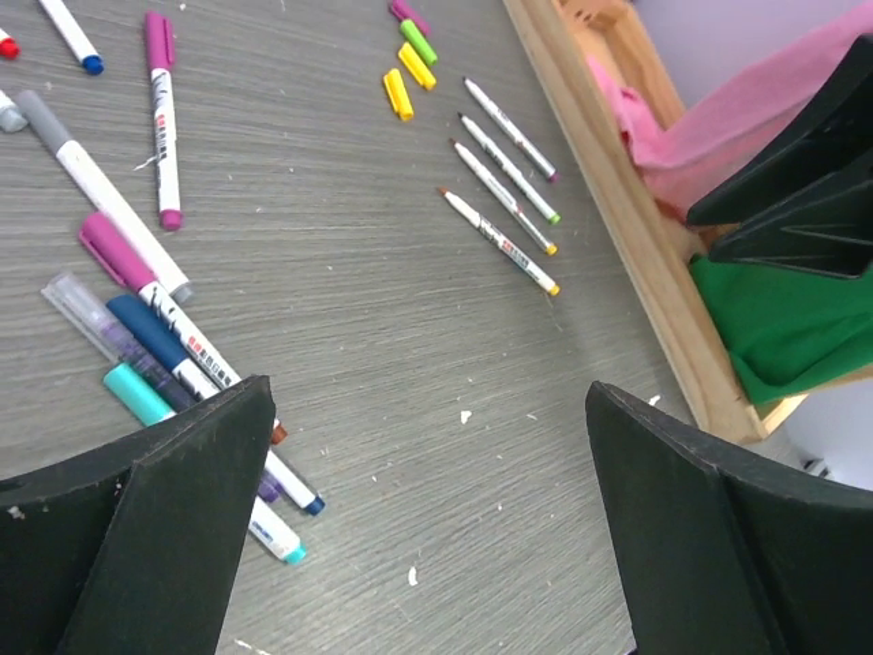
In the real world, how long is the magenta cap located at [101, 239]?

4.0 cm

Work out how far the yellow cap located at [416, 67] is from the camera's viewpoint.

45.4 cm

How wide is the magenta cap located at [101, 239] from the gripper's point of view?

1.5 cm

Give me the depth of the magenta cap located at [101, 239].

25.0 cm

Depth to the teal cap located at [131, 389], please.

23.5 cm

